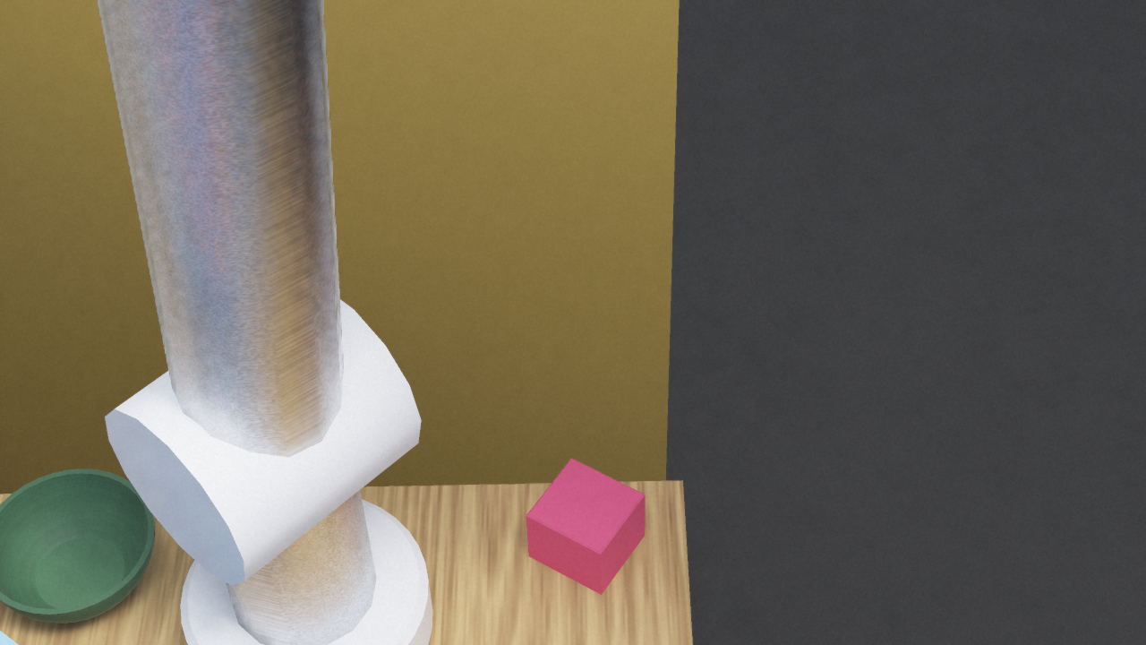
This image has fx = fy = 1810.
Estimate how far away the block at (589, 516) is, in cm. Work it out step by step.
Actual size: about 5.4 cm
Edges: (560, 573), (610, 478)
Apparent size = sqrt((610 - 560)^2 + (573 - 478)^2) = 107 px
Depth = focal length * actual size / apparent size = 1810 * 5.4 / 107 = 91.3 cm
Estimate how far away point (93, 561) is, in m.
0.913
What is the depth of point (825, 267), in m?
2.215
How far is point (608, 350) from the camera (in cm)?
132.2
